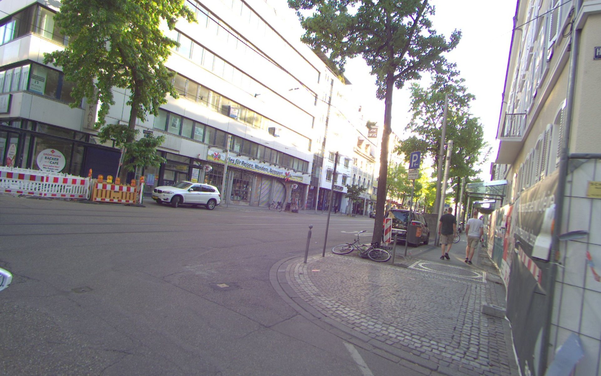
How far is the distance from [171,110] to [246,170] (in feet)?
35.1

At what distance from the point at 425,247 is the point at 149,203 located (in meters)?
16.5

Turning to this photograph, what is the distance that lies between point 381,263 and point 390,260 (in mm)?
787

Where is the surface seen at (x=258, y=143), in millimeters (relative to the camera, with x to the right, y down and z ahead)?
(-4754, -5508, 33539)

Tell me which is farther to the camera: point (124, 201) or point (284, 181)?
point (284, 181)

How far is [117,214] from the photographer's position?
465 inches

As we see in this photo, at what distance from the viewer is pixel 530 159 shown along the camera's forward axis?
9619mm

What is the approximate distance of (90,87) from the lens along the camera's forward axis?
51.3 ft

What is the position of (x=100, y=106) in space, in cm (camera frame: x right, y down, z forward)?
(-1281, -551, 1966)

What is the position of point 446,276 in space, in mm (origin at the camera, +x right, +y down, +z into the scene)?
(3796, 2012, 8121)

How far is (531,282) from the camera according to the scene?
2948 millimetres

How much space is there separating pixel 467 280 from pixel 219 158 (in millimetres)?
24856

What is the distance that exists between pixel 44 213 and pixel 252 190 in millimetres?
24728

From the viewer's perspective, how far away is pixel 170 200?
19385 mm

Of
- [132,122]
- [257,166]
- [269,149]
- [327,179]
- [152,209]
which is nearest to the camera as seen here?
[152,209]

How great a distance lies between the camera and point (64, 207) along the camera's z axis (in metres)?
12.0

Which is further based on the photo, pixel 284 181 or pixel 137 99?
pixel 284 181

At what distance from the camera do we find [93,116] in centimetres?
1931

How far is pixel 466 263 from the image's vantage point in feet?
36.3

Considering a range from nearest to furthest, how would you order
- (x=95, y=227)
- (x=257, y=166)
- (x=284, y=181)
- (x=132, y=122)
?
(x=95, y=227) → (x=132, y=122) → (x=257, y=166) → (x=284, y=181)

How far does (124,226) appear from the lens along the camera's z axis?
9463 mm

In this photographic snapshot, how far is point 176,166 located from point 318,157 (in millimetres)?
23751
